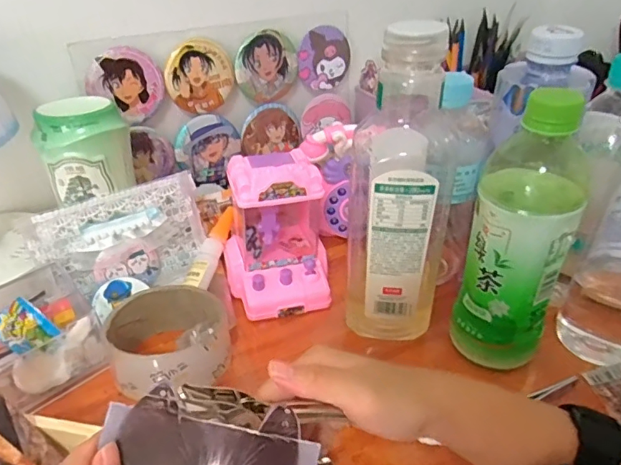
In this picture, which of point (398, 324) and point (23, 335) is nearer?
point (23, 335)

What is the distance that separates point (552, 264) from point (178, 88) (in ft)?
1.216

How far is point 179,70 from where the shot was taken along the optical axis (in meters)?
0.486

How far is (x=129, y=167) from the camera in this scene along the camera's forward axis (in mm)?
433

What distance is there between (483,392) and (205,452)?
162 mm

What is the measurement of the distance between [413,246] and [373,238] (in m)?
0.029

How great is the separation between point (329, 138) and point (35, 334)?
0.318 m

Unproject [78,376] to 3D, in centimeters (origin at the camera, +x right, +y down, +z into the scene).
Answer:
(-18.3, 11.4, 38.0)

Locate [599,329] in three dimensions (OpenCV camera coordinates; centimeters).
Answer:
(23.1, 7.8, 41.6)

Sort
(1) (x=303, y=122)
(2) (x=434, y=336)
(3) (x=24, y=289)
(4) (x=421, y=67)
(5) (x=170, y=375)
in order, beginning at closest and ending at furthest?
(4) (x=421, y=67)
(5) (x=170, y=375)
(3) (x=24, y=289)
(2) (x=434, y=336)
(1) (x=303, y=122)

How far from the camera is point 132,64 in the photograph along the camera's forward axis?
464mm

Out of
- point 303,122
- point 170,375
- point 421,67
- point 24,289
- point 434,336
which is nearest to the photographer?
point 421,67

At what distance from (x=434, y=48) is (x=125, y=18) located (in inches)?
30.42

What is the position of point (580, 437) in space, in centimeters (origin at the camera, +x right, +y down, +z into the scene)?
(15.0, 11.4, 28.7)

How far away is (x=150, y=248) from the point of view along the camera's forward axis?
45.2 cm

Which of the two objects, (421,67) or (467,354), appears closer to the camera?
(421,67)

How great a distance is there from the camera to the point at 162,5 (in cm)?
94.5

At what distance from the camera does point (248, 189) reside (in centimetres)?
41.2

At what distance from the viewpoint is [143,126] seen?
497 mm

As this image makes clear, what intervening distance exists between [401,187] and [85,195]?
0.263 metres

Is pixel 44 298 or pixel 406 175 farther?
pixel 44 298

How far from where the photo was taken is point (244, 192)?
1.356 ft

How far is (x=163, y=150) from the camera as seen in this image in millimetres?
513
